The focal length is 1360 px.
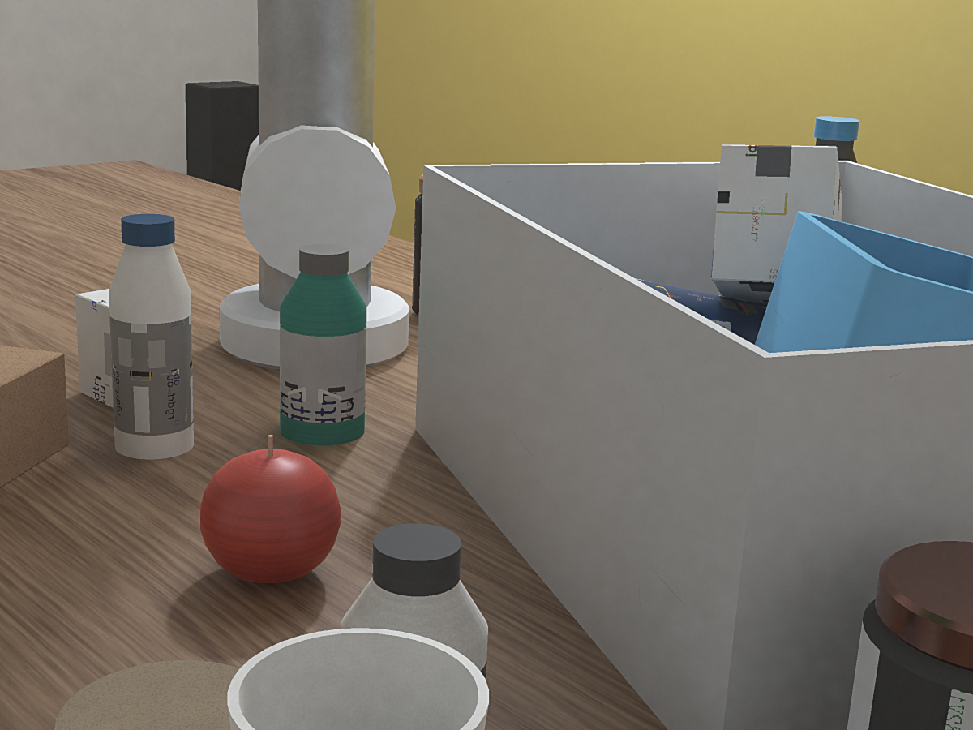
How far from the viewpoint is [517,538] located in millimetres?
702

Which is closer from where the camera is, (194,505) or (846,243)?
(846,243)

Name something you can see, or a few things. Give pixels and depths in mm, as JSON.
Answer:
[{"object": "box", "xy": [767, 211], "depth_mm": 726}]

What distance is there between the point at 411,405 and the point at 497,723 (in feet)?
1.275

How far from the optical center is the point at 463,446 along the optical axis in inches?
30.65

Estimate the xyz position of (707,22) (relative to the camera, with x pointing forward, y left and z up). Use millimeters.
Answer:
(1405, -229, 355)

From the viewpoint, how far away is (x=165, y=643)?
596 millimetres

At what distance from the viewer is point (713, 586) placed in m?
0.505

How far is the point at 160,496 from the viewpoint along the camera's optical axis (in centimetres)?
74.9

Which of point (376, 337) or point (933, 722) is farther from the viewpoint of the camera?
point (376, 337)

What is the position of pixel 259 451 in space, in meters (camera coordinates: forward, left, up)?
(0.655, 0.110, -0.042)

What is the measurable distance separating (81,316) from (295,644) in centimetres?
54.3

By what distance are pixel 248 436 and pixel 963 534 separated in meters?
0.466

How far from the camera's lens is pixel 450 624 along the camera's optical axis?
1.486 ft

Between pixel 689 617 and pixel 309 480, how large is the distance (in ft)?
0.665

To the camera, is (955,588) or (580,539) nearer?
(955,588)

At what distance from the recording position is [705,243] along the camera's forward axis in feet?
2.939

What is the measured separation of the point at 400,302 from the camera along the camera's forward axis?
40.77 inches
